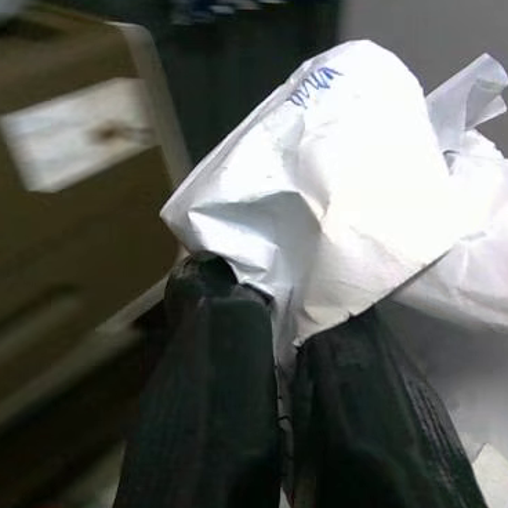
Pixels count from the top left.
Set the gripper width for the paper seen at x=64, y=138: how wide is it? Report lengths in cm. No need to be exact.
Approx. 5 centimeters
